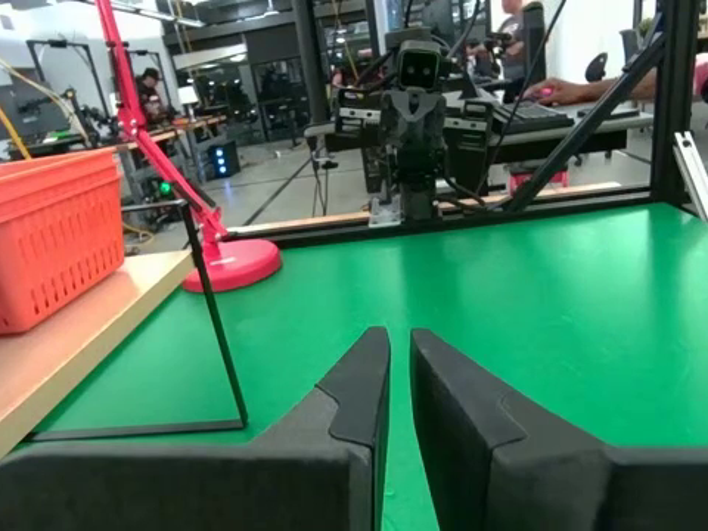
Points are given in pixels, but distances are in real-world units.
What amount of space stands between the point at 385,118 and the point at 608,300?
1.036 ft

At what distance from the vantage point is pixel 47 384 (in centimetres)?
19.2

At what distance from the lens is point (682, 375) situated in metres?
0.359

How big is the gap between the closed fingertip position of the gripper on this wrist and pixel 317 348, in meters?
0.381

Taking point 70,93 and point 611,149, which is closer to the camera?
point 611,149

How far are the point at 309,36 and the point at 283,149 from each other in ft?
14.361

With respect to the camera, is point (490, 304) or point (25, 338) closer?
point (25, 338)

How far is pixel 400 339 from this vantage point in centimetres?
47.6

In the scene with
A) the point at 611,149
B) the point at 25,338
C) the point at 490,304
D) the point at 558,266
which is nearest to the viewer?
the point at 25,338

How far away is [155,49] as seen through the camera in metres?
4.935

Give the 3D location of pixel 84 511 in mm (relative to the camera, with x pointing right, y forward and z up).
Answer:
(-21, 37, -19)

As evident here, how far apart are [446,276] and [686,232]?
0.315 m

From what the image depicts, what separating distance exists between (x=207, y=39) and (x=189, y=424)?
18.067 ft

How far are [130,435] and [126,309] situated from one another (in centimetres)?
20.3

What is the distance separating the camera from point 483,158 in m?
0.607

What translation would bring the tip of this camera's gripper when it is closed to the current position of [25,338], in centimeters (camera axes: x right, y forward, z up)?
(-17.0, 12.1, -1.6)

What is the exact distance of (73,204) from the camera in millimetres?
263

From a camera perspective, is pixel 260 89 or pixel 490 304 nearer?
pixel 490 304

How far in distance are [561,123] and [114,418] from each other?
1.120m

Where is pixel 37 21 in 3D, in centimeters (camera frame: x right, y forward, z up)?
(-300.3, 448.7, 231.6)

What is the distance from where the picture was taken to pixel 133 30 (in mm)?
4831

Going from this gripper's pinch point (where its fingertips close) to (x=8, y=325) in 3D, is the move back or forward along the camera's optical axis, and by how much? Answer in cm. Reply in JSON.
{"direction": "forward", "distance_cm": 12.5}

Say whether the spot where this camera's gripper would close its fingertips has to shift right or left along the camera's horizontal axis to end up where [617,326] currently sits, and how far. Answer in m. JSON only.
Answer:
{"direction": "right", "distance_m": 0.231}

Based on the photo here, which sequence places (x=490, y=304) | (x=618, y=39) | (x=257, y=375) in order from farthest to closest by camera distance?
(x=618, y=39)
(x=490, y=304)
(x=257, y=375)

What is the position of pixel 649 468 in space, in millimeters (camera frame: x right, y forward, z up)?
(22, 35, -15)

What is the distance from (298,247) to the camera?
2.639 feet

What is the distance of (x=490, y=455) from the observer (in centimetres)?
5.7
